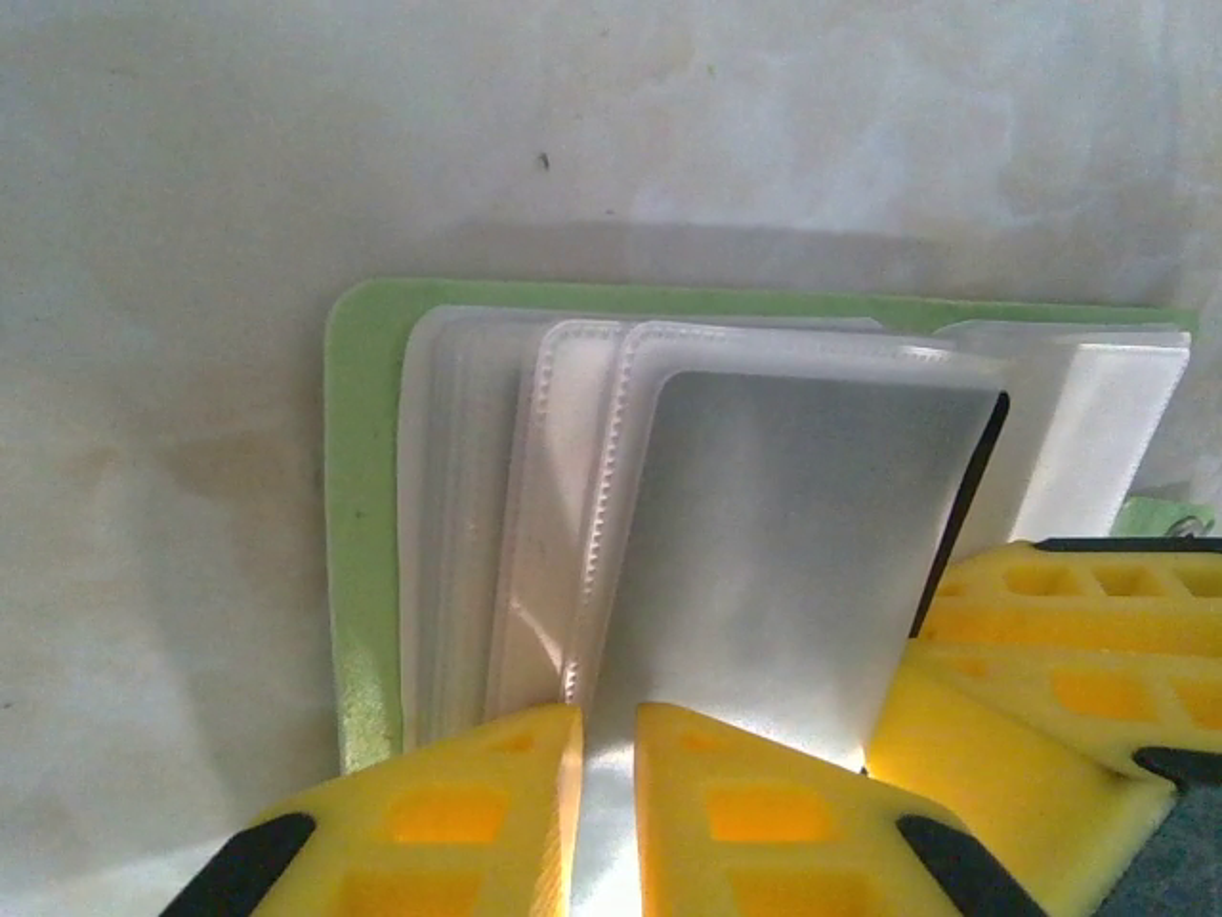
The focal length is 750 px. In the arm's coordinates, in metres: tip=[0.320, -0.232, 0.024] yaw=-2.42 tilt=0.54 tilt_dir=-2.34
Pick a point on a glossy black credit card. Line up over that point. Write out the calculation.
Glossy black credit card: pixel (802, 554)
Where the gripper would land: (586, 716)
Error right in the image ~ 0.030 m
Error up in the image ~ 0.018 m
Image right, in the arm's axes = (cos(yaw), sin(yaw)) = (cos(-2.42), sin(-2.42)) = (-0.751, -0.661)
Image up, in the arm's axes = (-sin(yaw), cos(yaw)) = (0.661, -0.751)
Move = error right * image right + error up * image up = 0.030 * (-0.751, -0.661) + 0.018 * (0.661, -0.751) = (-0.011, -0.033) m
Goal = tip + move = (0.320, -0.232) + (-0.011, -0.033) = (0.309, -0.265) m
Length of the move = sqrt((-0.011)**2 + (-0.033)**2) = 0.035 m
Lined up already (within 0.02 m)? 0.035 >= 0.02, so no
